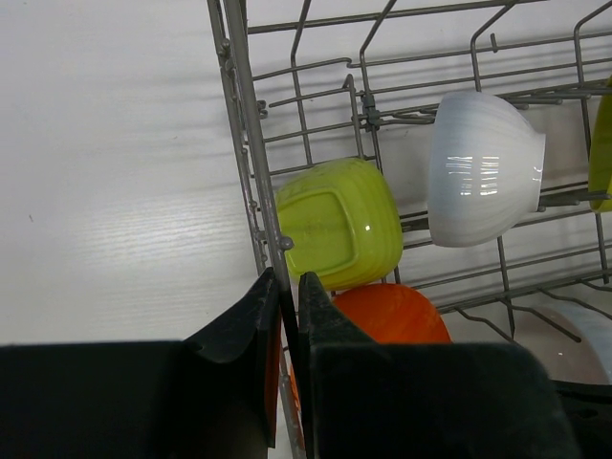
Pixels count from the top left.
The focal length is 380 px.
1. Estimate how far the lime green bowl @ 335,225 lies from the spot at pixel 459,268 in the physical scene.
[1] 12.4 cm
[2] 19.1 cm
2
2. Depth reading at the lime green bowl @ 335,225?
[1] 26.2 cm
[2] 7.9 cm
[3] 47.8 cm
[4] 14.4 cm
1
3. I want to know how far the spot at pixel 217,240 is from the camera.
[1] 35.6 cm
[2] 14.0 cm
[3] 8.8 cm
[4] 22.3 cm
1
4. Can you tell if the spot at pixel 270,225 is more than 7 cm away from the camera?
[1] No
[2] Yes
2
